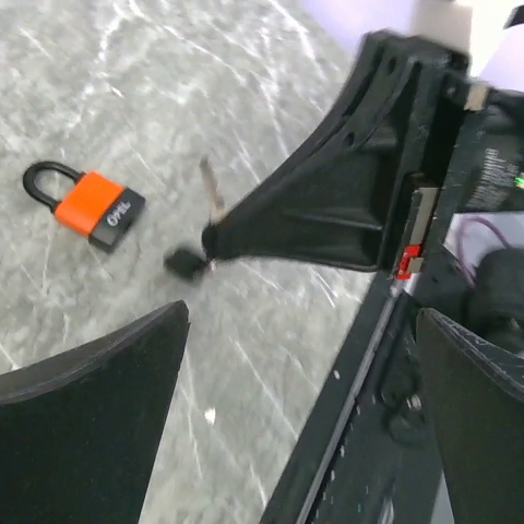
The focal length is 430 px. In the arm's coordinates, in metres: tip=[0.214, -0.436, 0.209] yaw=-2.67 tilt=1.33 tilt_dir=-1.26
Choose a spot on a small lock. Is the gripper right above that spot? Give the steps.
Small lock: pixel (99, 210)
Where the gripper would land: (163, 378)
Offset right in the image ≈ -0.064 m
Offset up in the image ≈ 0.102 m
Image right, in the arm's axes = (cos(yaw), sin(yaw)) = (cos(-2.67), sin(-2.67)) = (-0.891, -0.454)
Image up, in the arm's axes = (-sin(yaw), cos(yaw)) = (0.454, -0.891)
Move = offset right · image right + offset up · image up = -0.064 · (-0.891, -0.454) + 0.102 · (0.454, -0.891) = (0.103, -0.062) m
New position = tip + move = (0.214, -0.436) + (0.103, -0.062) = (0.317, -0.498) m
Length of the move = √(0.103² + (-0.062)²) = 0.120 m
Lined up (within 0.02 m)? 0.120 ≥ 0.02, so no
